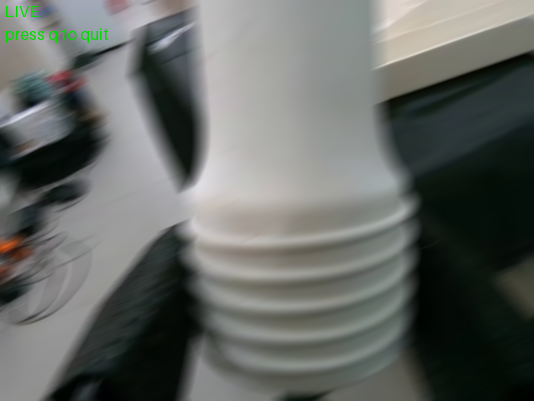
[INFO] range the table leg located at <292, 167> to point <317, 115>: 1.1 cm
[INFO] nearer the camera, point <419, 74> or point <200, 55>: point <200, 55>
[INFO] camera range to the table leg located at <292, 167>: 6.1 cm
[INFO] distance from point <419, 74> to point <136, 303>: 32.7 cm
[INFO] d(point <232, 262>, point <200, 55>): 4.2 cm
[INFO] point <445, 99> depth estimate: 29.3 cm
